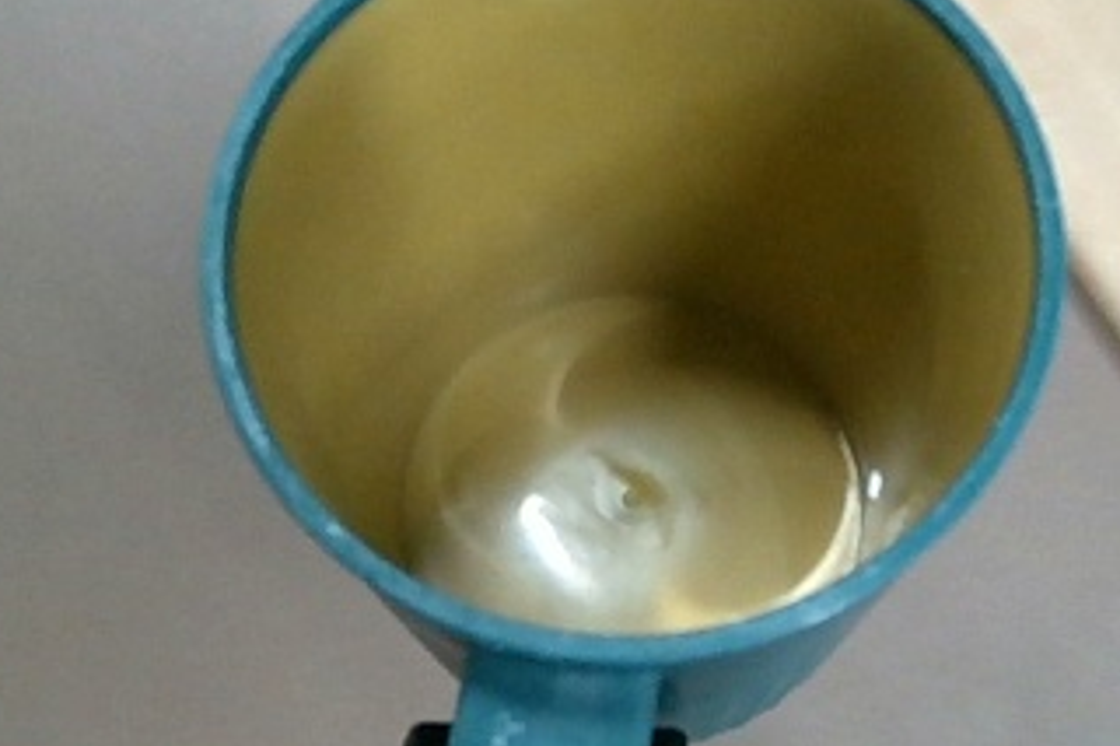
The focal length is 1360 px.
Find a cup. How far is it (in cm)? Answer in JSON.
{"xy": [631, 260], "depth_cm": 19.7}
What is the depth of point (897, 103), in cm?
14.4
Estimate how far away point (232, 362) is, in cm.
12.2
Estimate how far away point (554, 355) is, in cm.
20.6
